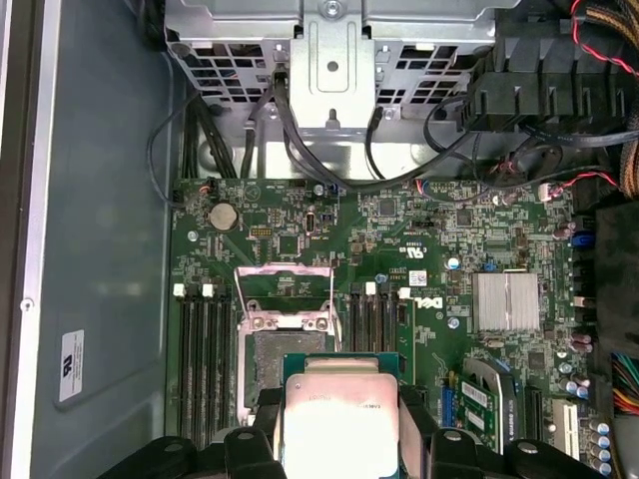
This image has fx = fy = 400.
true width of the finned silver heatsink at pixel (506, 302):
4.7 cm
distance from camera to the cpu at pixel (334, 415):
14.0 cm
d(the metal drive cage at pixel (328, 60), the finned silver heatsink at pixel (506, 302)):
20.4 cm
